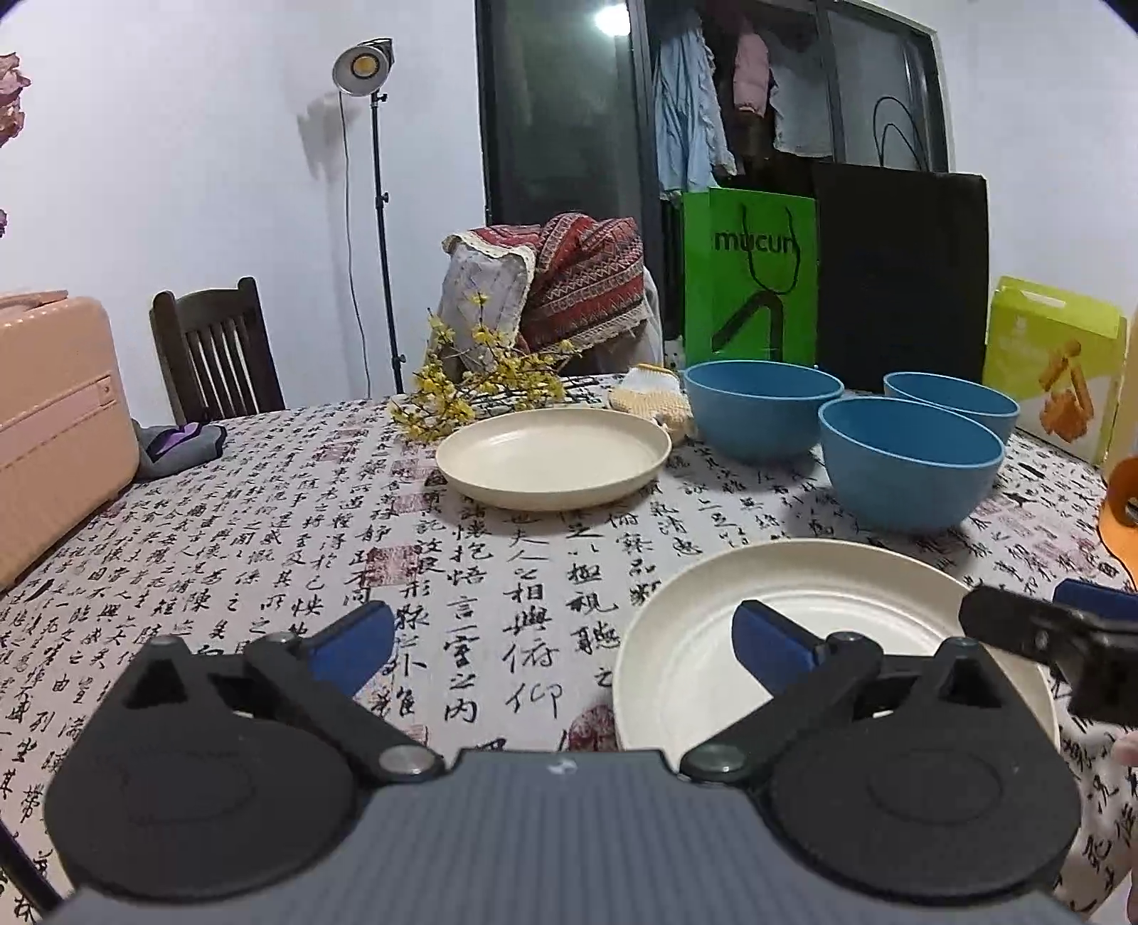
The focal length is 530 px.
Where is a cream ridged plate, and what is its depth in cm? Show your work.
Location: (551, 457)
Endpoints: (439, 469), (670, 450)
Apparent span = √((670 − 439)² + (469 − 450)²) = 232 px
Actual span ≈ 19.5 cm
Depth = focal length × actual span ÷ apparent span = 530 × 19.5 ÷ 232 = 44.5 cm
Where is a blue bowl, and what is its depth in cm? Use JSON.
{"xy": [910, 467], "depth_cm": 27.5}
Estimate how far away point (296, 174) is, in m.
1.386
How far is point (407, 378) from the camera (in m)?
1.873
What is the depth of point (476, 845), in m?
0.044
